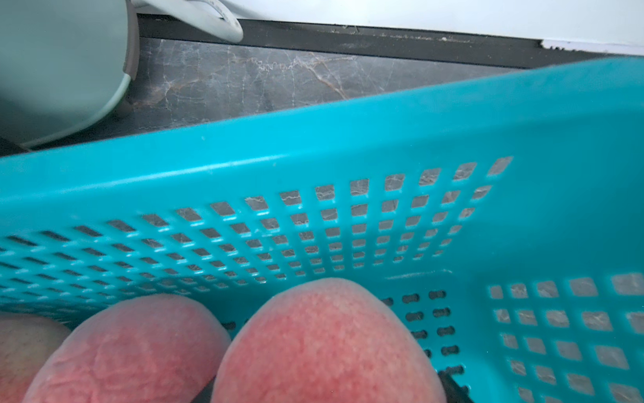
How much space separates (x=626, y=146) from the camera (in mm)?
66

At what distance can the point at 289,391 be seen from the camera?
6.3 cm

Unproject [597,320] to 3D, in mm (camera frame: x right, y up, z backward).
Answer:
(95, -38, -86)

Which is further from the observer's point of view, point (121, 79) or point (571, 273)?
point (121, 79)

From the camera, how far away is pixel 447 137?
0.065 metres

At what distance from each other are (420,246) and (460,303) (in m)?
0.048

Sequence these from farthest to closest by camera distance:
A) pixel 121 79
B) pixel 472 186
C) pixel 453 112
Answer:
pixel 121 79 → pixel 472 186 → pixel 453 112

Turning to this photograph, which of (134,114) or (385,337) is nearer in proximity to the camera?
(385,337)

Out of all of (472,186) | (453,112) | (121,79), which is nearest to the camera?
(453,112)

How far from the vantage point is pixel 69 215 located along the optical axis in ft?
0.246

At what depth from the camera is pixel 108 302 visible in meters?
0.135

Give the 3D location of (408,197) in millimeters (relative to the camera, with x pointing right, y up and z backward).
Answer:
(29, 1, -86)

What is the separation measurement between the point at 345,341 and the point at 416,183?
0.047 meters

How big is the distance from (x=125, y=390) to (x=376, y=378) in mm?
84

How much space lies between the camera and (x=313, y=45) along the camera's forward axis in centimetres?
21.6

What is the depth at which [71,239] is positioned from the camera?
0.087m

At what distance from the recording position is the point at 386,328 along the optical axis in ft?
0.245

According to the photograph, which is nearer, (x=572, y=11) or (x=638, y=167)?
(x=638, y=167)

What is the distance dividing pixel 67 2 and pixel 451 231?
23.2 centimetres

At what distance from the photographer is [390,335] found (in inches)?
2.88

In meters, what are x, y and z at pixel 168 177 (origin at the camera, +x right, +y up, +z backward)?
(-0.038, 0.006, -0.067)

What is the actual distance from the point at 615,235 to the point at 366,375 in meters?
0.087

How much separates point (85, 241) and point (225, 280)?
5.9cm
